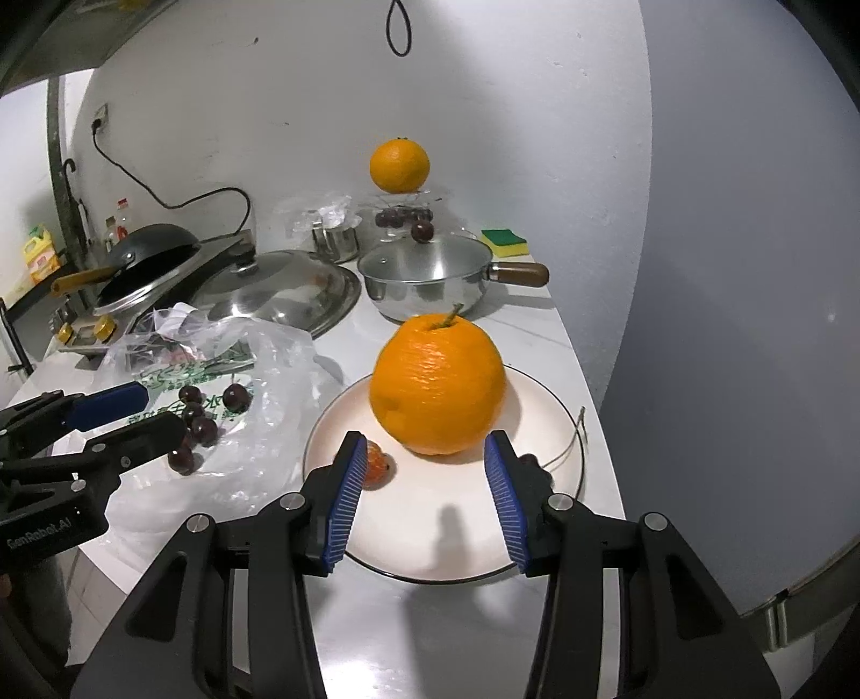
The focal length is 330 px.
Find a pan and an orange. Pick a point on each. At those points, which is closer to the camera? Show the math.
Pan: pixel (150, 243), depth ≈ 48.3 cm
Orange: pixel (437, 382), depth ≈ 18.5 cm
Compare the depths: 18.5 < 48.3
Answer: orange
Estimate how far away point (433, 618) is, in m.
0.14
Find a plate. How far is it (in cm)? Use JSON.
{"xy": [431, 525], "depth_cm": 18.6}
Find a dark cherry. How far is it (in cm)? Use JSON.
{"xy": [237, 399], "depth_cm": 28.2}
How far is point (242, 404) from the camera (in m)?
0.28
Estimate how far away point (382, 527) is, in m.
0.19
